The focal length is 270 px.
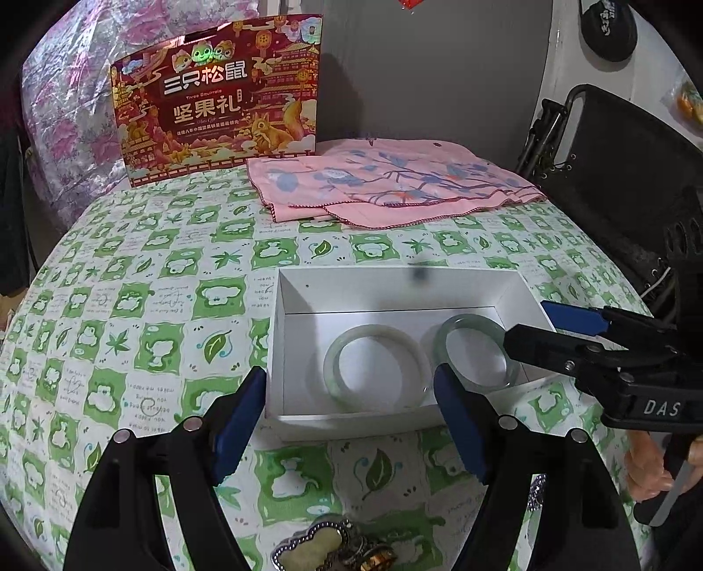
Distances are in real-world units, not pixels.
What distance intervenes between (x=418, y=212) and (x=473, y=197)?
12.1 centimetres

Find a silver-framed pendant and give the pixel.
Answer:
(308, 548)

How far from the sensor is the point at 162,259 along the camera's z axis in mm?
225

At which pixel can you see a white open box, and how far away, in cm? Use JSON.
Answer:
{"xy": [394, 281], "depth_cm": 18.5}

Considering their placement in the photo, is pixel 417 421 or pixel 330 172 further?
pixel 330 172

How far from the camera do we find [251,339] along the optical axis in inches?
6.97

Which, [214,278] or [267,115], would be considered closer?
[214,278]

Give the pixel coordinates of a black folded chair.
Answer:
[615, 152]

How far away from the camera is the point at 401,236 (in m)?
0.281

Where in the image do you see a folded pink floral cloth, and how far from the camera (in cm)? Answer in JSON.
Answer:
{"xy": [387, 181], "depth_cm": 36.0}

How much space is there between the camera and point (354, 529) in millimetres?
102

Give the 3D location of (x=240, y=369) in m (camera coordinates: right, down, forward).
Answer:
(-0.073, 0.046, 0.160)

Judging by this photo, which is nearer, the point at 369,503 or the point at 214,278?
the point at 369,503

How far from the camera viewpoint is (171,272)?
213mm

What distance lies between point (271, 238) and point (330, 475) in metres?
0.216

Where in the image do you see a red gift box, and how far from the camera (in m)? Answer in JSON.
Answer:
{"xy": [219, 96], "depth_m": 0.315}

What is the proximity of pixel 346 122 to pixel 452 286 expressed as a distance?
1.921ft

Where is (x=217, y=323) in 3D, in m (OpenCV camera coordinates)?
(-0.100, 0.018, 0.182)

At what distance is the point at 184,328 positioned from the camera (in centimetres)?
17.5

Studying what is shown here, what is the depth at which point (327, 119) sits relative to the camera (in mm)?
558

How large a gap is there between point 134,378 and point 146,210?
0.283m

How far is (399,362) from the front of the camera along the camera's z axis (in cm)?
17.7
